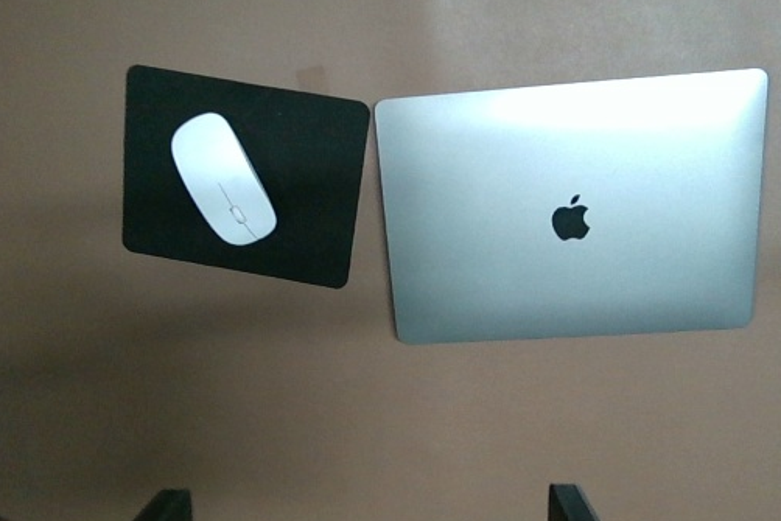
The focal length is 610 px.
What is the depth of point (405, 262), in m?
0.520
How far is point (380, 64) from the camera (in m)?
0.480
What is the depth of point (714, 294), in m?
0.506
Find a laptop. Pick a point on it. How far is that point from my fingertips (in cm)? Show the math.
Where the fingertips would meet: at (374, 500), depth ≈ 16.4 cm
Laptop: at (588, 207), depth ≈ 49.3 cm
Ahead = object depth - fingertip depth = 49.3 - 16.4 = 32.9 cm
Right of the fingertips ≈ 15.5 cm
Down from the fingertips ≈ -11.6 cm
Distance = √(ahead² + right² + down²) = √(32.9² + 15.5² + (-11.6)²) = 38.2 cm
